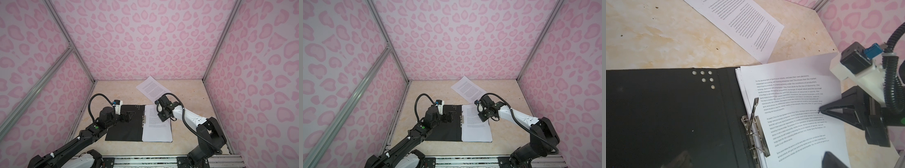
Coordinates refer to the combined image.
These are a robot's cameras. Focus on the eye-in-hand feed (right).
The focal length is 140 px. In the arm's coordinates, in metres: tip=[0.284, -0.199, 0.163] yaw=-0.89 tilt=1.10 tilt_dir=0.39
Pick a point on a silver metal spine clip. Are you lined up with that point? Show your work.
Silver metal spine clip: pixel (754, 128)
Spot straight below the gripper: (704, 167)
Gap right in the picture ≈ 0.075 m
Gap up in the picture ≈ 0.059 m
Picture right, in the arm's axes = (cos(yaw), sin(yaw)) = (cos(-0.89), sin(-0.89)) = (0.629, -0.777)
Picture up, in the arm's axes = (-sin(yaw), cos(yaw)) = (0.777, 0.629)
Move = gap right × picture right + gap up × picture up = 0.075 × (0.629, -0.777) + 0.059 × (0.777, 0.629) = (0.093, -0.021) m
Target = tip + move = (0.284, -0.199) + (0.093, -0.021) = (0.377, -0.220) m
Length of the move = √(0.093² + (-0.021)²) = 0.095 m
Lined up (within 0.02 m)? 0.095 ≥ 0.02, so no
